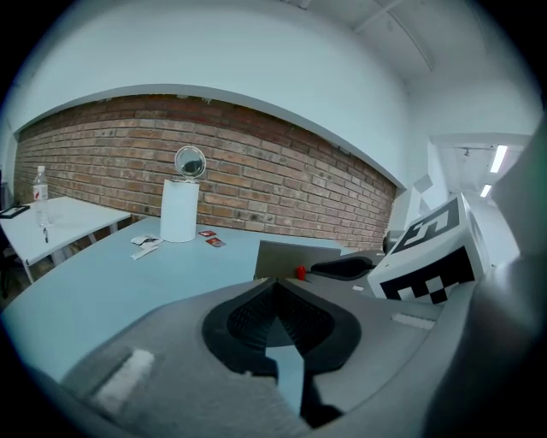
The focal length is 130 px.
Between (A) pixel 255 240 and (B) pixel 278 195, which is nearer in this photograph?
(A) pixel 255 240

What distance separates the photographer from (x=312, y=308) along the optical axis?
0.067 meters

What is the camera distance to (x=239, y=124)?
584 millimetres

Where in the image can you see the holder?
(286,260)

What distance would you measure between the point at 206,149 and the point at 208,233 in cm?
42.4

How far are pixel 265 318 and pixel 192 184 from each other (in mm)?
461

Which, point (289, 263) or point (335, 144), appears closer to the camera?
point (289, 263)

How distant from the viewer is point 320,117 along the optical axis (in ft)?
1.875

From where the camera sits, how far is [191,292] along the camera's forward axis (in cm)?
22.3

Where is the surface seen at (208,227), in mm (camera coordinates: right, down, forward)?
(-334, 54, 603)

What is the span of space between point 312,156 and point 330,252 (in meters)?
0.703

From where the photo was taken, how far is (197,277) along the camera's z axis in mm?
272

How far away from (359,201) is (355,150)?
429mm

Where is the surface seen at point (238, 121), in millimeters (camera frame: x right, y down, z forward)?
(-194, -505, 578)

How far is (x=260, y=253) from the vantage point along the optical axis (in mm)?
193

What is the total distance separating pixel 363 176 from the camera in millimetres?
915

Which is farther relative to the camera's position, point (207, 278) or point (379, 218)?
point (379, 218)

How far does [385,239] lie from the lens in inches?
4.23
